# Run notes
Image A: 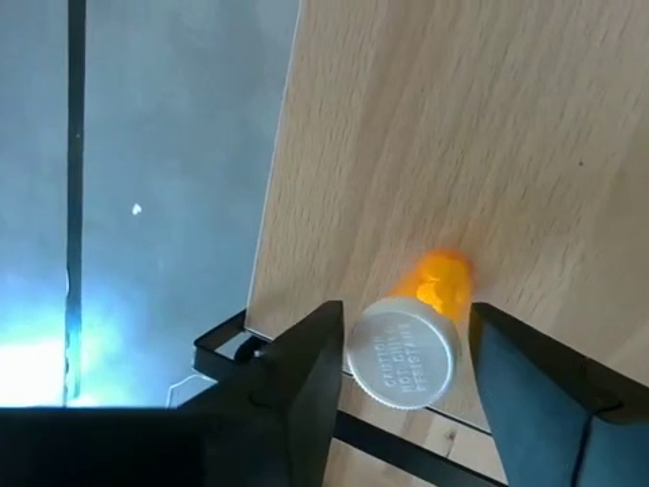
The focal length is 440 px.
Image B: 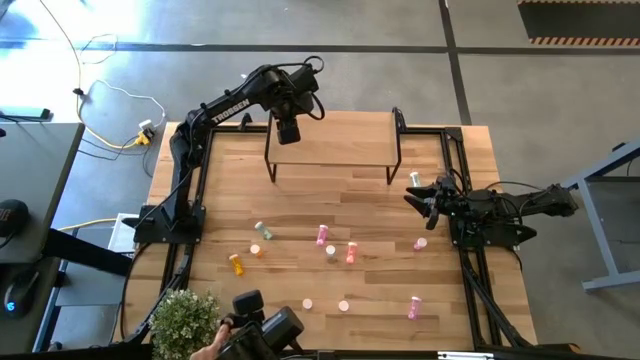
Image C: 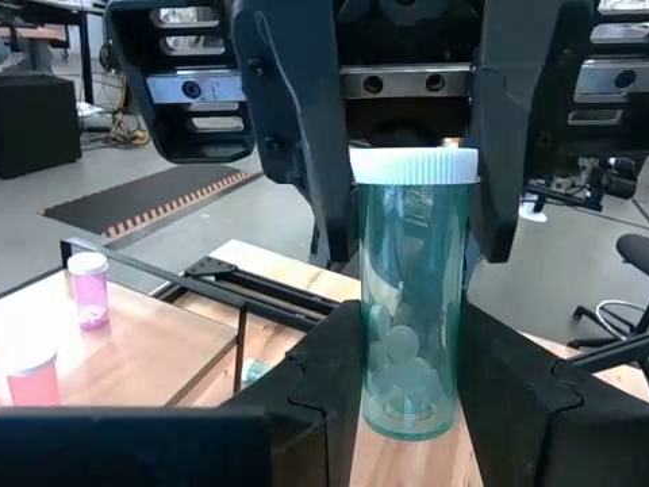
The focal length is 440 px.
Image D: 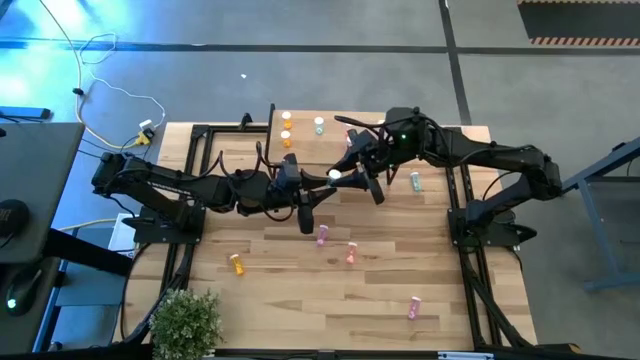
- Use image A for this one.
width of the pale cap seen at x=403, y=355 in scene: 2.6 cm
